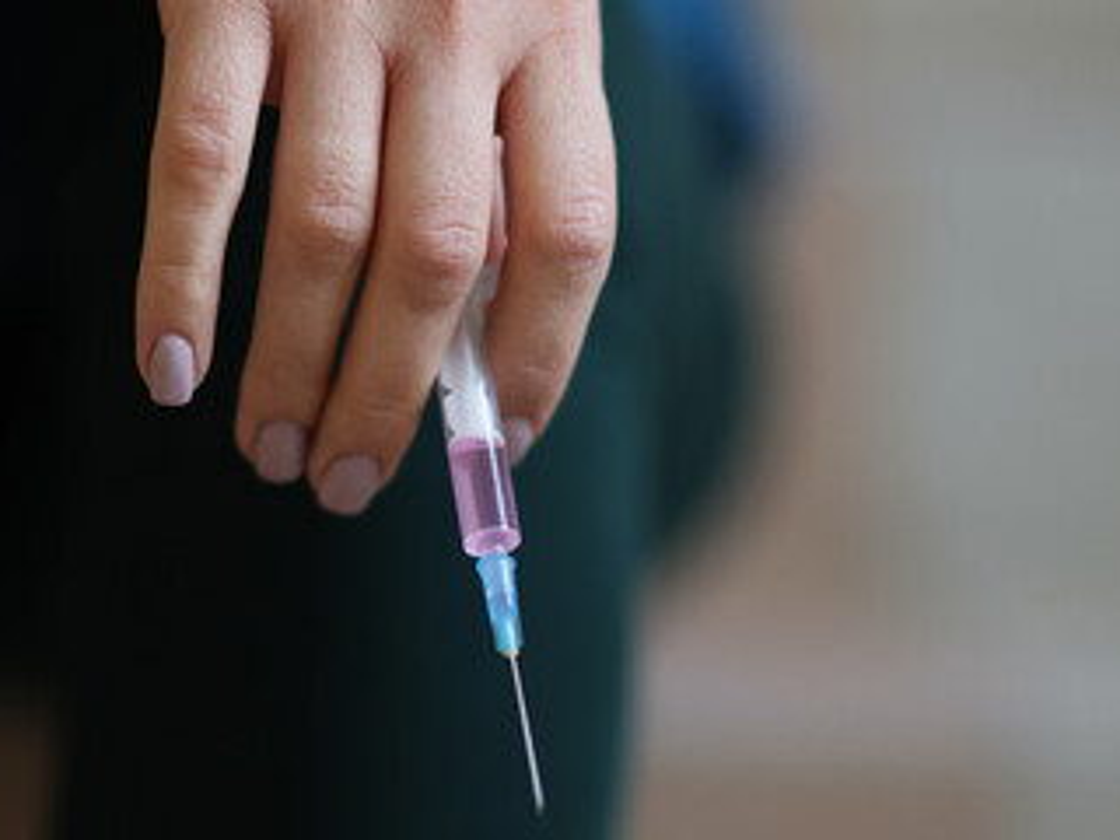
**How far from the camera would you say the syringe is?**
~36.8 cm.

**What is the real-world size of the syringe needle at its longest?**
~2.8 cm.

